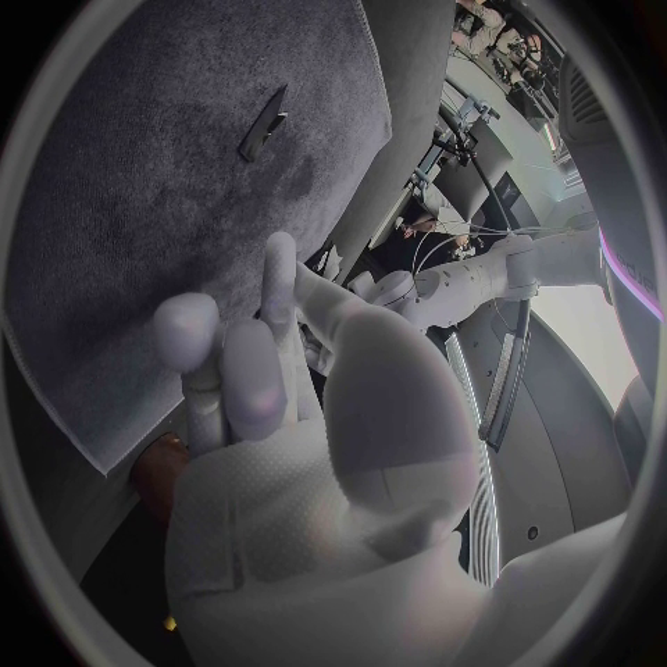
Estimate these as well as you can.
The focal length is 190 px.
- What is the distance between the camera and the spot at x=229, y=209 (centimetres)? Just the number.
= 10
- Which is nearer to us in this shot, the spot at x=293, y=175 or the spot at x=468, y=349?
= spot at x=293, y=175
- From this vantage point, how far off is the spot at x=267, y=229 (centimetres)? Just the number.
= 14
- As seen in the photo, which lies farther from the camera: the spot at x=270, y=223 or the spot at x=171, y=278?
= spot at x=270, y=223
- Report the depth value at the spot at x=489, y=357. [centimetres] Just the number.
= 185
